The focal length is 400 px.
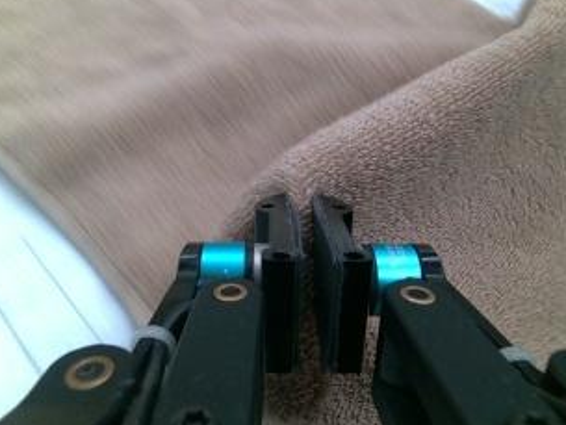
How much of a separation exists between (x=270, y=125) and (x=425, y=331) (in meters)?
0.164

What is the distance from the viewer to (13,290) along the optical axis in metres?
0.142

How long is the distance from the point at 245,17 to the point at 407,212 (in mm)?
191

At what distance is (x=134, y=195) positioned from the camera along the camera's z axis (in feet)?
0.570

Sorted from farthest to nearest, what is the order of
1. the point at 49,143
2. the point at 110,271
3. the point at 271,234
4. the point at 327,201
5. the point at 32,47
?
the point at 32,47 > the point at 49,143 > the point at 110,271 > the point at 327,201 > the point at 271,234

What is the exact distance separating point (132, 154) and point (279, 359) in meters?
0.137

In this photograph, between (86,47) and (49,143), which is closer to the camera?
(49,143)

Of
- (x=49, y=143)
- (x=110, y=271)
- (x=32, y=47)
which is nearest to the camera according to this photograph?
(x=110, y=271)

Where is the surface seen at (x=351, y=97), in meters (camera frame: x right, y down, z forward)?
(0.039, -0.066, 0.232)

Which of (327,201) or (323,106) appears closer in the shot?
(327,201)

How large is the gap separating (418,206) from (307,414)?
0.290 feet

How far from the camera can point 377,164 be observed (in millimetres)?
137

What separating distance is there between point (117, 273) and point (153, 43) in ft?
0.510

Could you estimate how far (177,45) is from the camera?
242 millimetres

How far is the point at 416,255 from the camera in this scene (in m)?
0.084

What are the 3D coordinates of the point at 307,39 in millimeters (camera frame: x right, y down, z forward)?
(15, -110, 257)

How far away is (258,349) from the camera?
0.190 ft

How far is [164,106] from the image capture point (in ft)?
0.686

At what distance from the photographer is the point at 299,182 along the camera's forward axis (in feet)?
0.400

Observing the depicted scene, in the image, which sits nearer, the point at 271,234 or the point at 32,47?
the point at 271,234

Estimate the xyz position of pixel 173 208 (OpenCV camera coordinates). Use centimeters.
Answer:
(-4.8, -0.2, 17.2)

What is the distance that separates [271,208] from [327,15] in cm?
23.2

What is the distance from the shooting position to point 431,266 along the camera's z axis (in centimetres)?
8.2
